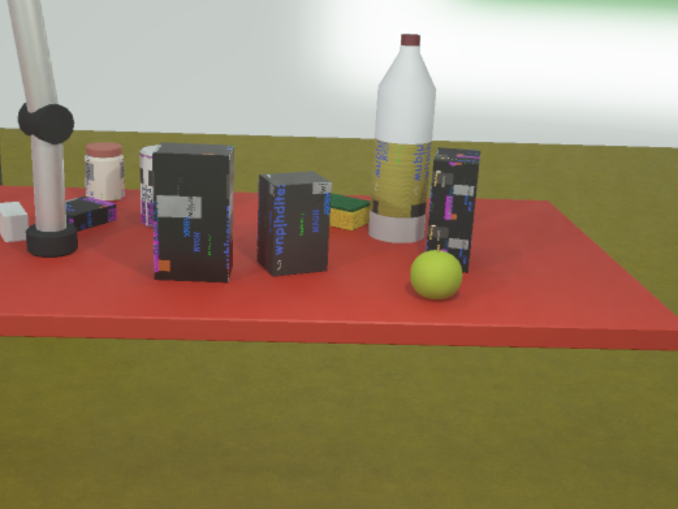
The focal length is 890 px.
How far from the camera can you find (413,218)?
137.7 cm

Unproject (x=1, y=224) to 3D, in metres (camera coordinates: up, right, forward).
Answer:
(0.045, -0.499, 1.298)

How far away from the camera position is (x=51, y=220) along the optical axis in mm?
1233

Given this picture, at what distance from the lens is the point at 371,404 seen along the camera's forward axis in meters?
2.423

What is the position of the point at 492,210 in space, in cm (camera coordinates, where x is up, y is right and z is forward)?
(7.9, 27.1, 159.2)

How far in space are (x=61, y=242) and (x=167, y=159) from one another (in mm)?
228

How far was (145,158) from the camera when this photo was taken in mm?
1355

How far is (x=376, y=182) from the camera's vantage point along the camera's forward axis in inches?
54.13

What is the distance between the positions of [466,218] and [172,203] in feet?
1.325

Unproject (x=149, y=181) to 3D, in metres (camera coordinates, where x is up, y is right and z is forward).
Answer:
(0.113, -0.293, 1.363)

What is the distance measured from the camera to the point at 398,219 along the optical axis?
137.2 cm

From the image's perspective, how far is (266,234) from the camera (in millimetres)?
1220

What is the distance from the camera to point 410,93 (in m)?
1.310

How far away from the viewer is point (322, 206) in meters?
1.209

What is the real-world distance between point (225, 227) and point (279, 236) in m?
0.079
